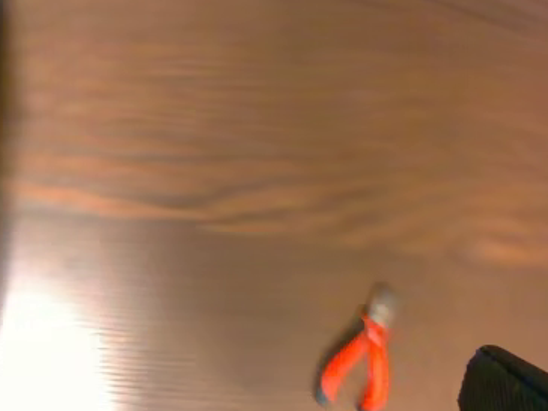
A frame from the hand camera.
> Estimate the distance between the camera and point (381, 241). Measure in centimeters. Leave out the unit.
42
> Estimate the distance between the camera and point (467, 237). Measure in centimeters. Leave out the unit.
44
> Estimate the distance between the camera and point (502, 32). Measure in centimeters. Leave out the unit.
43
> Estimate the distance between the camera and point (313, 63). Measure in centimeters. Leave out the unit.
39
> Estimate the distance between the camera and point (107, 351). Measure in centimeters. Leave out the unit.
37
> Estimate the distance between the camera and point (333, 217). Measure in centimeters. Leave out the unit.
41
> Distance of point (381, 241) relative to point (467, 237) in centimeters? Leave out the unit.
8
